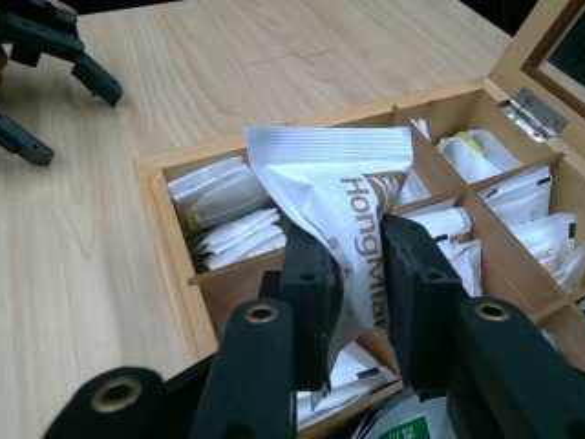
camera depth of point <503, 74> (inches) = 10
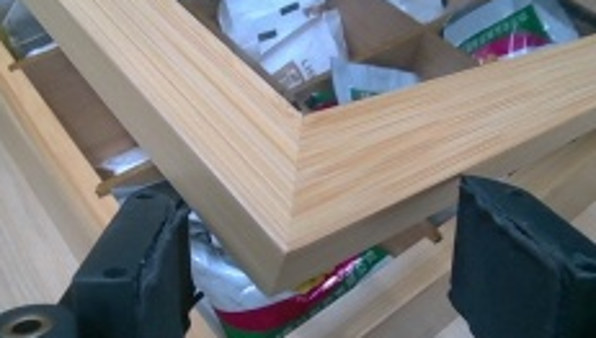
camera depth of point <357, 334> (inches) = 6
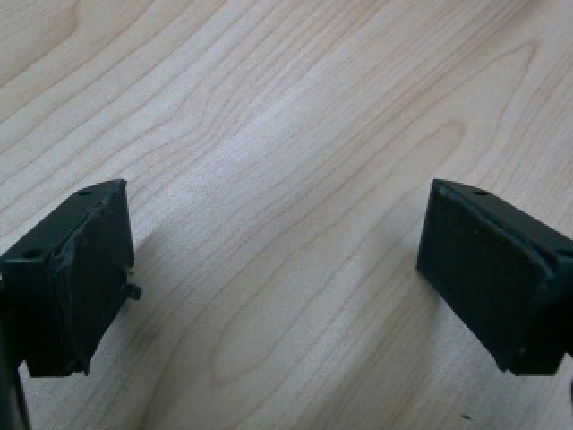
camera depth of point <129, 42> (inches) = 5
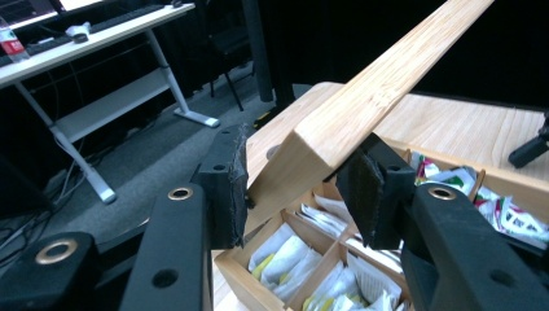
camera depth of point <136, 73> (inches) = 74
